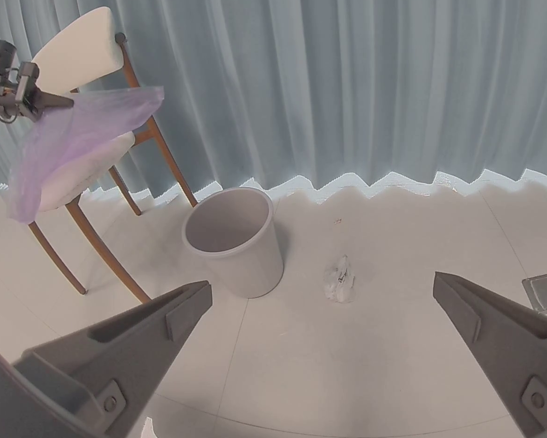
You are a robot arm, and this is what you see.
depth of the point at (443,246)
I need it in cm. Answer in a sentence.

From the viewpoint of this photo, the point at (443,246) is 62.7 cm away.

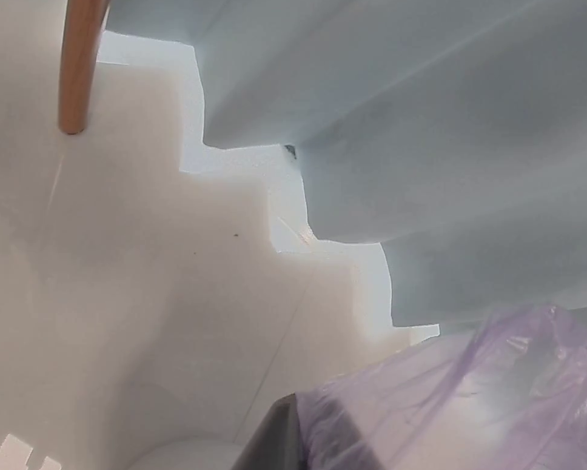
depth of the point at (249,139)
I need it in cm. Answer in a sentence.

From the viewpoint of this photo, the point at (249,139) is 34.9 cm away.

